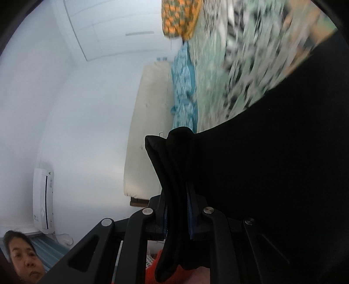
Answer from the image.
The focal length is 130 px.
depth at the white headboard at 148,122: 1199 millimeters.
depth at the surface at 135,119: 1229 millimeters.
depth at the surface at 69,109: 1378 millimeters.
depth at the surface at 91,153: 1233 millimeters.
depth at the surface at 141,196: 1094 millimeters.
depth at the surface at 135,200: 1144 millimeters.
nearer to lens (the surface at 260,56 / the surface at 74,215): The surface at 260,56.
